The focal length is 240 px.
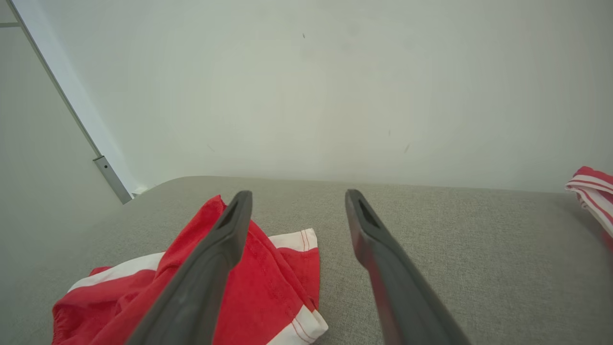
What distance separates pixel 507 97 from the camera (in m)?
0.343

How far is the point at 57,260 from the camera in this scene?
355 mm

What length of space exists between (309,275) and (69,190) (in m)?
1.048

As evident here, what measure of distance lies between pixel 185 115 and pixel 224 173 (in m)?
0.200

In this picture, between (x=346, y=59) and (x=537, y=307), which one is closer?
(x=537, y=307)

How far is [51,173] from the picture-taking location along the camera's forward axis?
0.772 meters

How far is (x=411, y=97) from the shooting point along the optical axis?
401mm

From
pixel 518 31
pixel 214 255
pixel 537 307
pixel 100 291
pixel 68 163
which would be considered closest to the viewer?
pixel 214 255

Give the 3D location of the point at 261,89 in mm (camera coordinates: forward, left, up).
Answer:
(522, 99, 183)

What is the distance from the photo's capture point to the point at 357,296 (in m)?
0.194

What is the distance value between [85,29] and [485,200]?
1128 millimetres

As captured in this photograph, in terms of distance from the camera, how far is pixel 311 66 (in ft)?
1.475

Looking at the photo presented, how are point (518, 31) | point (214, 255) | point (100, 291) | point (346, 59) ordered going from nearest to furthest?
point (214, 255) → point (100, 291) → point (518, 31) → point (346, 59)

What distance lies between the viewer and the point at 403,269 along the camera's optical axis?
6.6 centimetres

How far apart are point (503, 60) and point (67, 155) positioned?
4.097ft

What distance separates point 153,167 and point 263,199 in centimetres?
75.3

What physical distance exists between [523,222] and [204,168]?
0.760 m

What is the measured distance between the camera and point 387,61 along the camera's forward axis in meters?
0.390

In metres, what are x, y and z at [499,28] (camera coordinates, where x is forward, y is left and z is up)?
(0.309, -0.268, 0.197)

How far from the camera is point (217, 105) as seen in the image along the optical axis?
604mm

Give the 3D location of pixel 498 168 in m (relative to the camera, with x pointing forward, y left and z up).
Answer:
(0.392, -0.331, 0.005)

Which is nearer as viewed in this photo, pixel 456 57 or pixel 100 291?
pixel 100 291

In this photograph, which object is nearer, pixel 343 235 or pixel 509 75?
pixel 343 235
